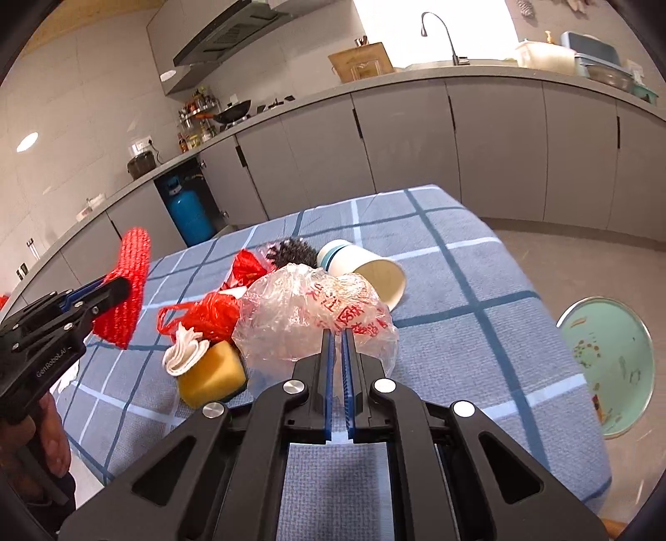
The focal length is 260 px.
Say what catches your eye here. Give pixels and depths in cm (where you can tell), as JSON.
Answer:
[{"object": "clear plastic bag", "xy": [308, 312]}, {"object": "black foam net", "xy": [291, 252]}, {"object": "yellow sponge", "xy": [212, 375], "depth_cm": 19.8}, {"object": "white paper towel", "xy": [185, 354], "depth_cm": 18.3}, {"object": "red plastic bag", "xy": [208, 312], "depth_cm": 23.2}, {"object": "blue checked tablecloth", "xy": [458, 300], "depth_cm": 22.8}]

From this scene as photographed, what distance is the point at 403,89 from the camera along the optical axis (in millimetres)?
830

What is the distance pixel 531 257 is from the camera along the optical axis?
0.853 metres

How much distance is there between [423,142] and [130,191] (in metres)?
1.665

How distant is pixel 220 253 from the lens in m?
0.471

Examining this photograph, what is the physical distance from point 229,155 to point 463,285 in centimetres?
166.2

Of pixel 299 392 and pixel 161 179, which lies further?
pixel 161 179

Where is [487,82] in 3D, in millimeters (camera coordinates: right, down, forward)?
(590, -737, 645)

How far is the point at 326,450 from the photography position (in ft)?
0.497

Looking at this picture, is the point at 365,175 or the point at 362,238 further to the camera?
the point at 365,175

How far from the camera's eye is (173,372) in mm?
173

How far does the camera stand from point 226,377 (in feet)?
0.657

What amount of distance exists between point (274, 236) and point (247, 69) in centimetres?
200.2

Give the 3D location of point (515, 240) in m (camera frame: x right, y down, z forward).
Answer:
(0.839, -0.153, 0.962)

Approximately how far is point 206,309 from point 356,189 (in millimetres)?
1160

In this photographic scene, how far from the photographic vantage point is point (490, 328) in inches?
7.49

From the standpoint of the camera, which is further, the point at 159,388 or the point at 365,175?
the point at 365,175

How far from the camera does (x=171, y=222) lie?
4.823ft
